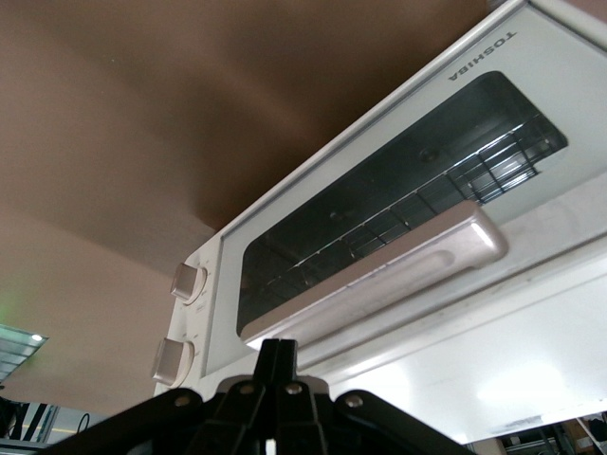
Question: Compute the norm of the vector from the toaster oven at (398, 238) to the closed oven door at (379, 228).
Answer: It's about 7.3 cm.

Question: Work out how far the closed oven door at (379, 228) is from the camera's viewpoint.
Answer: It's roughly 22.3 cm from the lens.

Question: Quick one: depth of the silver handle at (379, 279)?
Answer: About 15.3 cm from the camera.

Question: Which sits further from the lens, the spot at (32, 174) or the toaster oven at (398, 238)?
Answer: That's the spot at (32, 174).

Question: Would you say the spot at (295, 105) is behind the spot at (122, 209), depth-wise, from the camera's view?
Answer: nope

Question: depth of the spot at (401, 260)
Answer: That's 14.6 cm.

